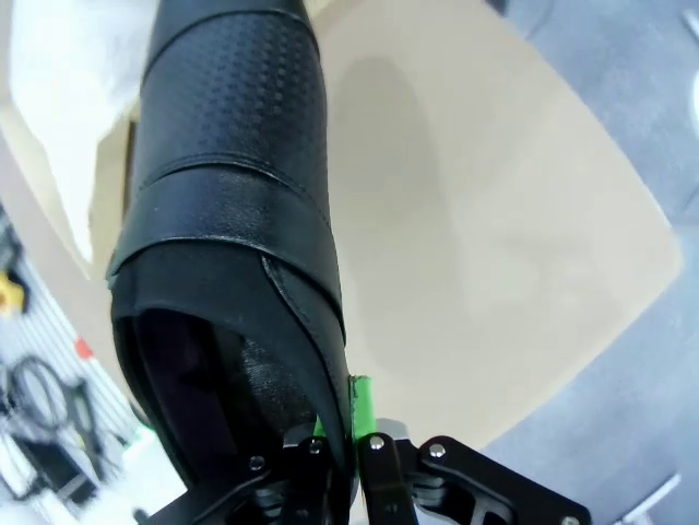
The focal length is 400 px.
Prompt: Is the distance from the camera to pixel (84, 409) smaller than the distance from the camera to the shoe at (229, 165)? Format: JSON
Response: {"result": false}

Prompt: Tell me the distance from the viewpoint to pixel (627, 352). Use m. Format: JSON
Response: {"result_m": 1.133}

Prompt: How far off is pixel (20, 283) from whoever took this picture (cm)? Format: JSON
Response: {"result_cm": 64.7}

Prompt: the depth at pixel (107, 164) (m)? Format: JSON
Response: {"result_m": 0.261}

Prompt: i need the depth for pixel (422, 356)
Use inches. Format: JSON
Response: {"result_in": 14.1}

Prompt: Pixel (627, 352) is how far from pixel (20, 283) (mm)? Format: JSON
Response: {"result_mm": 1772}

